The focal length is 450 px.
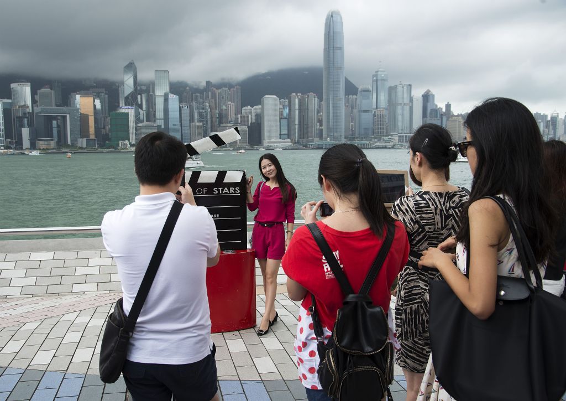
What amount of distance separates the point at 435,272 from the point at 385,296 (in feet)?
2.36

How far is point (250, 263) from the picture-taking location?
430cm

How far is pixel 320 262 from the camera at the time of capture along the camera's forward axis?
156cm

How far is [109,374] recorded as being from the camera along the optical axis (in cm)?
163

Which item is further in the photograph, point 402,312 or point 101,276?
point 101,276

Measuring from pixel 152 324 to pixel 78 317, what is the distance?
11.5ft

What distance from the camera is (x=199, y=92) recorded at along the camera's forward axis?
7856 cm

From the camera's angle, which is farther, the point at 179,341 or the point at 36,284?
the point at 36,284

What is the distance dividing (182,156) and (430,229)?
1.28m

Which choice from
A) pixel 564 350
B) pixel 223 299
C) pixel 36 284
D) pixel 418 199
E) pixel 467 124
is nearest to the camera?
pixel 564 350

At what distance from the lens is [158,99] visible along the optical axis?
66688 mm

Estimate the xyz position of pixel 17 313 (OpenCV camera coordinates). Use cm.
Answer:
(-285, 122, 483)

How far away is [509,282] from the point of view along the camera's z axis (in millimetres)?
1369

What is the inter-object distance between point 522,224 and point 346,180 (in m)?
0.59

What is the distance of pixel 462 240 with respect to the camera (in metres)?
1.51

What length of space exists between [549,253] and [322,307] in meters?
0.77

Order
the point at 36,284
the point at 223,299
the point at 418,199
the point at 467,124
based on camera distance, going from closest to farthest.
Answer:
the point at 467,124 < the point at 418,199 < the point at 223,299 < the point at 36,284

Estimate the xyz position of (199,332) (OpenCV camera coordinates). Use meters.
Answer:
(-0.32, 0.51, 1.72)

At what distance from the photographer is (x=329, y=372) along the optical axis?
1562mm

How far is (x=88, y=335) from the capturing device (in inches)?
163

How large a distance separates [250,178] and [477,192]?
302 cm

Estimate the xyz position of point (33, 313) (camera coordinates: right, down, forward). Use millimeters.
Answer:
(-2655, 1208, 4793)
